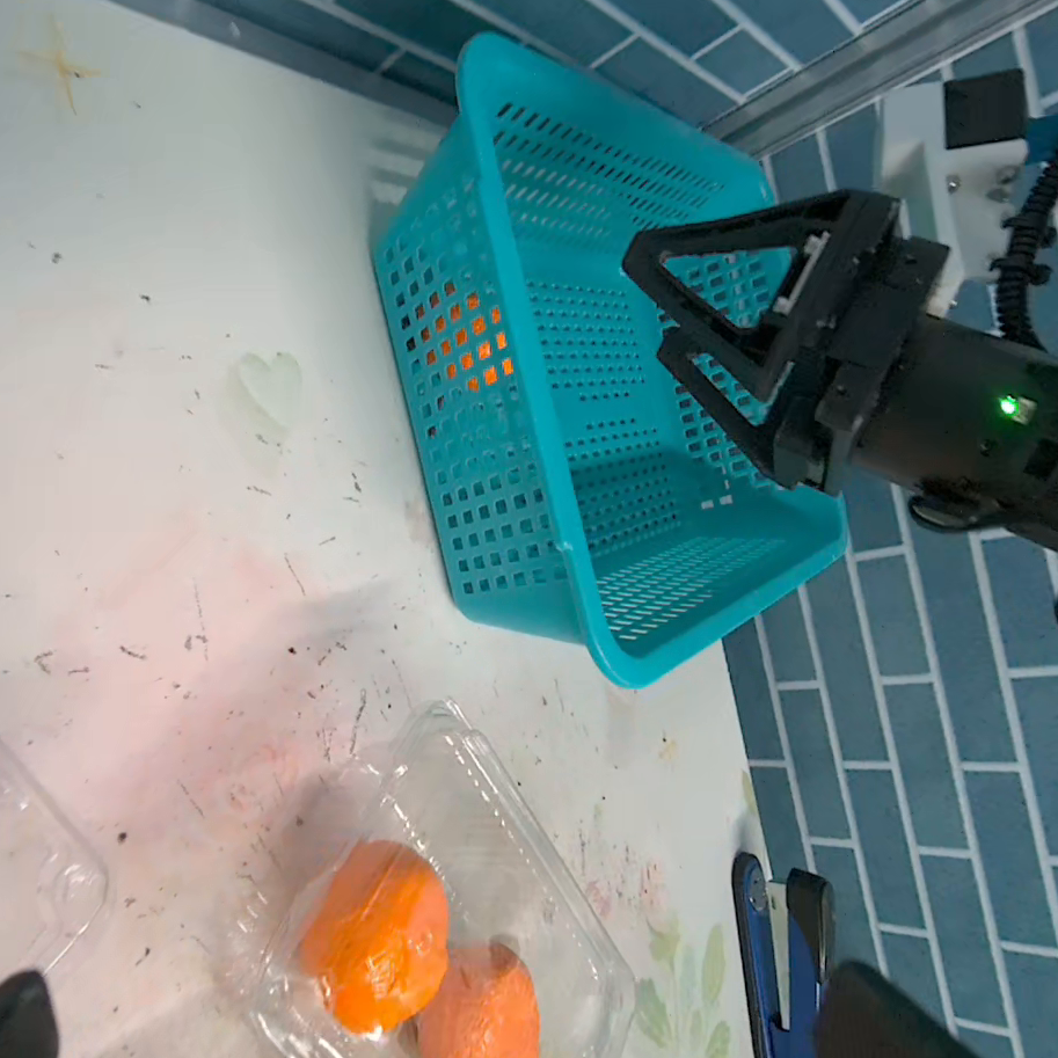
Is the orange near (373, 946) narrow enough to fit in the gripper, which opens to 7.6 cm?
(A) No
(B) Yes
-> (B) Yes
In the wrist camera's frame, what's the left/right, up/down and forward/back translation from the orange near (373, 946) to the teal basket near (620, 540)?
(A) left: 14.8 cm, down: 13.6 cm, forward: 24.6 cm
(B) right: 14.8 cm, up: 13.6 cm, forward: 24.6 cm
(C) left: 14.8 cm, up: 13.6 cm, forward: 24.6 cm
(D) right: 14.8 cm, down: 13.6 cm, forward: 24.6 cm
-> (B) right: 14.8 cm, up: 13.6 cm, forward: 24.6 cm
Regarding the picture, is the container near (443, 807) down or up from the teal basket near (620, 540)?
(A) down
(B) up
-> (A) down
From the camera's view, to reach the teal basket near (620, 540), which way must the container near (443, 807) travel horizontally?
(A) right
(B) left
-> (A) right
